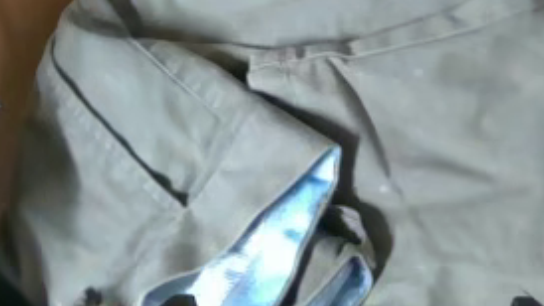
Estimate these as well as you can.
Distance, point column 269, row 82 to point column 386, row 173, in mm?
Around 70 mm
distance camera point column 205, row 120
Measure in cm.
Around 29.5 cm
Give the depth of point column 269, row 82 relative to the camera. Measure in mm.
Around 293 mm
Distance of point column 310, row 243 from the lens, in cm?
Around 26.5 cm
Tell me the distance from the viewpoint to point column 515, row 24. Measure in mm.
Around 242 mm
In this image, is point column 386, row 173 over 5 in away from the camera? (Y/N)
Y
